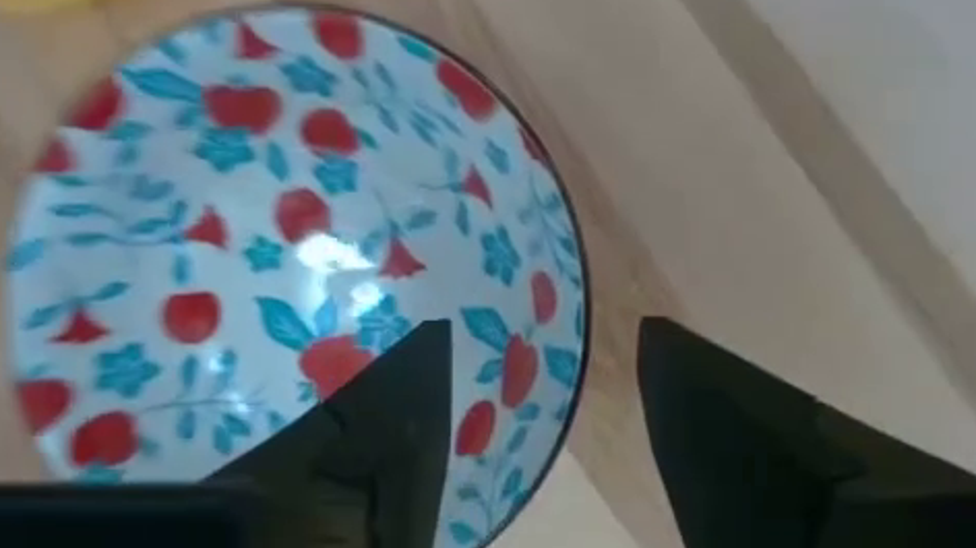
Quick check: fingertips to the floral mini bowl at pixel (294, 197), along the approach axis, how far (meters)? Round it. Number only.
0.07

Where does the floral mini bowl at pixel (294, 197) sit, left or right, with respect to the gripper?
left

